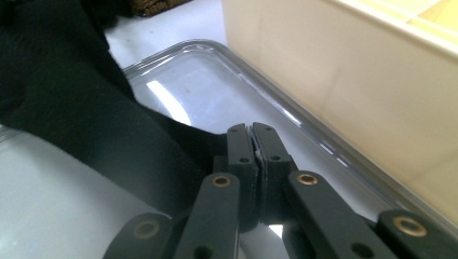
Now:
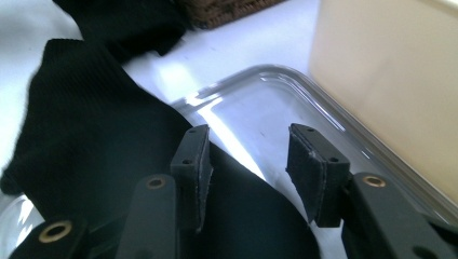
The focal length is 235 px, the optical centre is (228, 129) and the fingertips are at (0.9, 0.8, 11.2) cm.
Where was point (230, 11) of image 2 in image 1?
[165, 0]
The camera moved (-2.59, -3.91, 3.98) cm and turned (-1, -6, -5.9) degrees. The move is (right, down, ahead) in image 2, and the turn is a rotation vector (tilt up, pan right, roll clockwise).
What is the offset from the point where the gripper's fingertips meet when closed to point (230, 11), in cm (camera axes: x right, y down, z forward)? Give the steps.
Same point in image 1: (165, 0)
Lens distortion: small
Corrected for the turn = (165, 0) rotated by (1, 6, 5.9) degrees = (204, -7)
Disparity in x = 204 - 230 = -26 px
Pixels from centre = 204 - 228 = -24 px
Depth = (focal length * move right - pixels from centre * move ahead) / disparity = (235 * (-2.59) - (-24) * 3.98) / (-26) = (-608.65 - (-95.52)) / (-26) = -513.13 / (-26) = 19.7 cm
Right of the camera: about 0.2 cm
Down from the camera: about -10.0 cm
Offset = (right, down, depth) - fingertips = (0.2, -10.0, 19.7) - (0.9, 0.8, 11.2) = (-0.7, -10.8, 8.5) cm
Between the fingers? no
